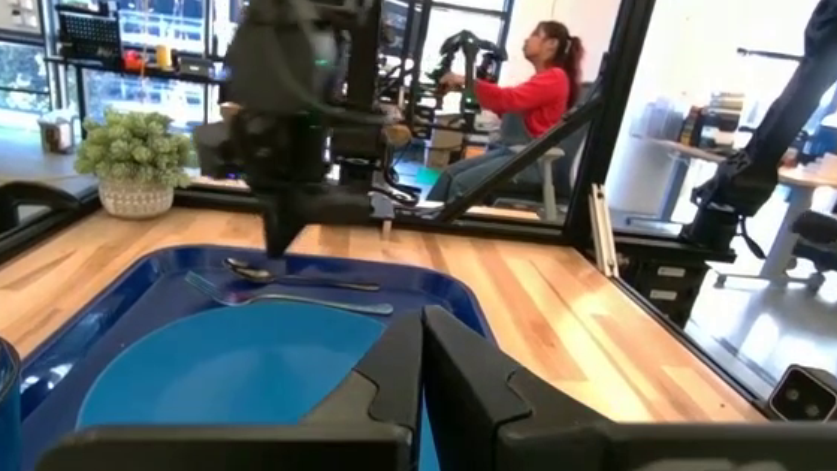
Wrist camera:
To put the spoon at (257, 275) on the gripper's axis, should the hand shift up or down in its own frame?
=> In the gripper's own frame, pointing straight at the spoon at (257, 275) requires the gripper to move down.
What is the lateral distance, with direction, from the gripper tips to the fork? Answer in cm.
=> Measured left/right from the fingertips, the fork sits 15.3 centimeters left.
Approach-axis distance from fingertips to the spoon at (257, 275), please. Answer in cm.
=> The spoon at (257, 275) lies ahead of the gripper tips, along the gripper axis, by 37.8 centimeters.
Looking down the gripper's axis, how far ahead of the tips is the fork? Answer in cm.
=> Measured along the approach axis, the fingertips are short of the fork by 33.3 centimeters.
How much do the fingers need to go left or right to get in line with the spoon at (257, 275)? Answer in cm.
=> Taken left-right from the claw, the spoon at (257, 275) is located 13.5 centimeters left.
